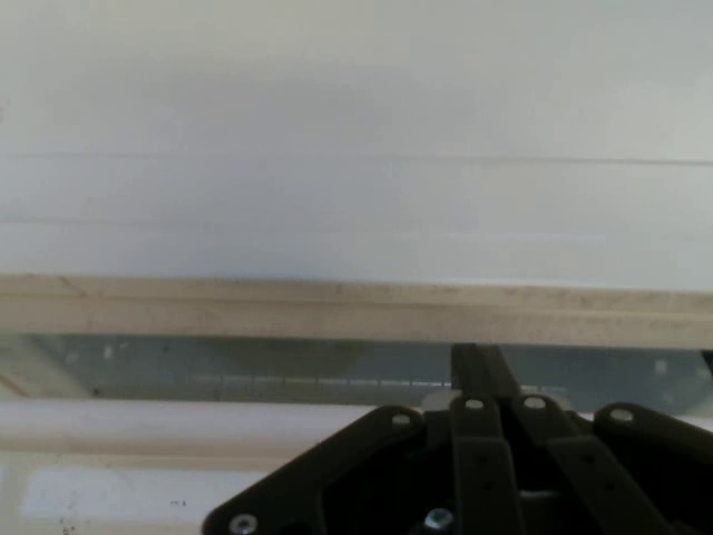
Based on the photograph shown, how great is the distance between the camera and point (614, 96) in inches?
12.30

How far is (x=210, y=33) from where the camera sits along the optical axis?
33.3 cm

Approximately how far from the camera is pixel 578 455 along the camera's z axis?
0.366 feet

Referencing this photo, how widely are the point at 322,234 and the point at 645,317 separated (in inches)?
5.27

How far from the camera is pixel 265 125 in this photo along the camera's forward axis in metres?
0.308

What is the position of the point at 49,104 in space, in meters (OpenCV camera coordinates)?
(-0.142, -0.075, 0.313)

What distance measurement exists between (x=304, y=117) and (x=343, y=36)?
0.052 m

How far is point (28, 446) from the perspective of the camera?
0.251 metres

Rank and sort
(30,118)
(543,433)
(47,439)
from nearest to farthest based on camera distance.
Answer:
(543,433) < (47,439) < (30,118)

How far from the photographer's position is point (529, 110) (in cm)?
30.9

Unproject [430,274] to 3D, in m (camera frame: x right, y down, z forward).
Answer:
(0.029, 0.003, 0.264)

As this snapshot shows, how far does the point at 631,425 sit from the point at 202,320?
0.631ft

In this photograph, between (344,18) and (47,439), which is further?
(344,18)

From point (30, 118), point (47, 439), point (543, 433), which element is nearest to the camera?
point (543, 433)

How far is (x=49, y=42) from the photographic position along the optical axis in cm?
33.1

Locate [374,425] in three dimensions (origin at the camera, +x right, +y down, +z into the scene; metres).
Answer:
(0.003, 0.031, 0.131)

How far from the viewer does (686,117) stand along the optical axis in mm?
306

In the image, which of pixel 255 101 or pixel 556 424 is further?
pixel 255 101

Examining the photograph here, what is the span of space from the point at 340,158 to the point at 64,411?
0.150 meters

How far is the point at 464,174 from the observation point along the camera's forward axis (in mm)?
293

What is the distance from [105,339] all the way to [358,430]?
0.664 feet

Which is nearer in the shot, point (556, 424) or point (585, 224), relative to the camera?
point (556, 424)

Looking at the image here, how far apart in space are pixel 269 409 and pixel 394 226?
0.089m
